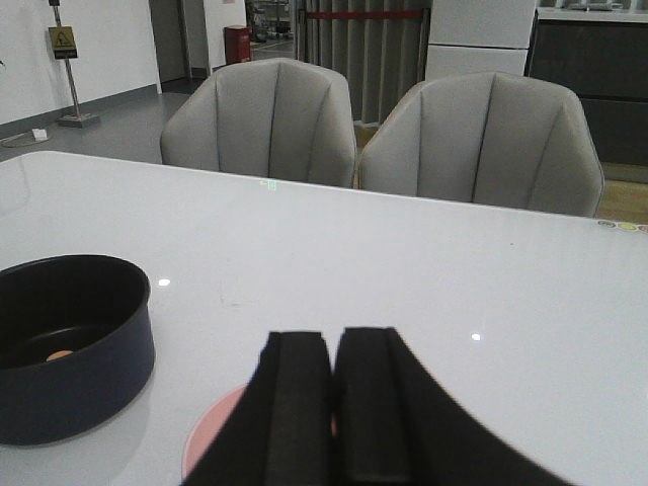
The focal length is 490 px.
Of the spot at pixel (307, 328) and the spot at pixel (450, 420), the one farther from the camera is the spot at pixel (307, 328).
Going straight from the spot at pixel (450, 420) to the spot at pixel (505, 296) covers 55.2cm.
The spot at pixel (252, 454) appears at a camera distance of 7.4cm.
